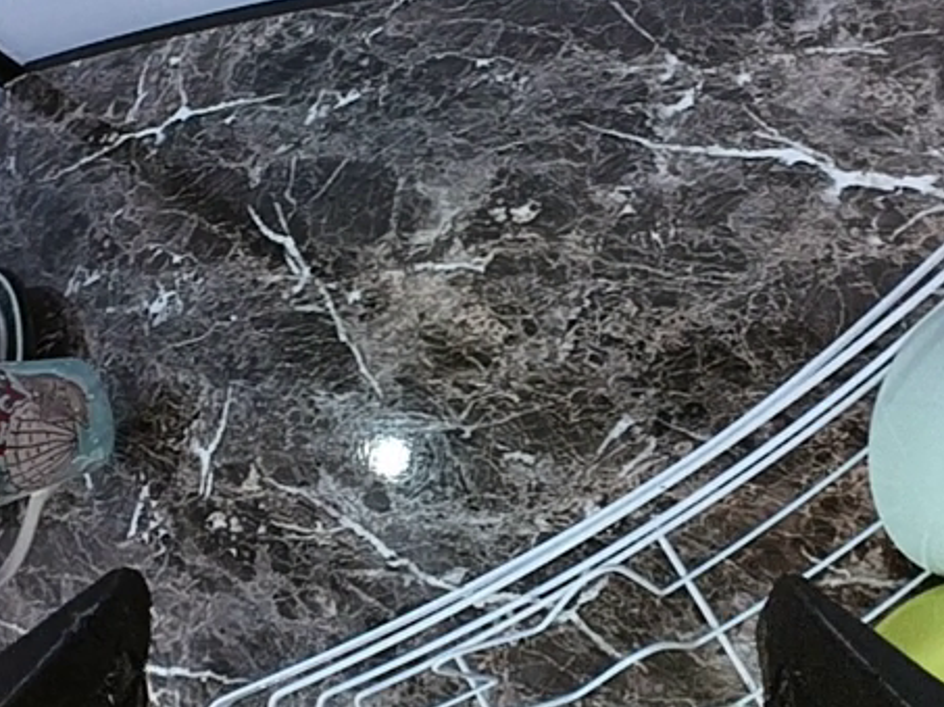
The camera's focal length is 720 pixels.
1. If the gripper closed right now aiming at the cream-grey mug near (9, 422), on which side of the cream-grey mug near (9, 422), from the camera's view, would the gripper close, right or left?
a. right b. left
a
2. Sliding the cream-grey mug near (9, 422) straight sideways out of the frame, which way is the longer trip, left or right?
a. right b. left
a
